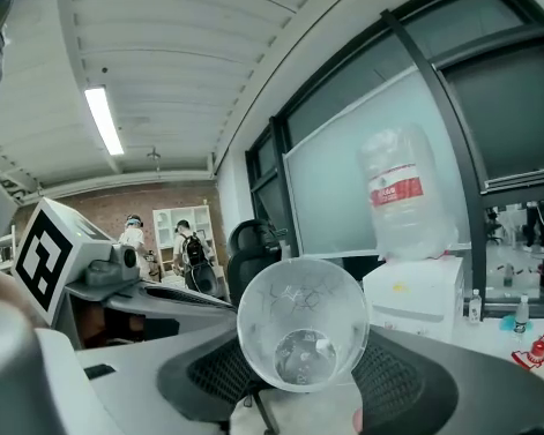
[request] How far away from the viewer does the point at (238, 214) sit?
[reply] About 2.83m
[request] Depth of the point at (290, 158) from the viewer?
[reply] About 2.07m
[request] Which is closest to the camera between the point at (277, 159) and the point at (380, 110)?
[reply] The point at (380, 110)
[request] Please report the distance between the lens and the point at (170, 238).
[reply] About 3.03m
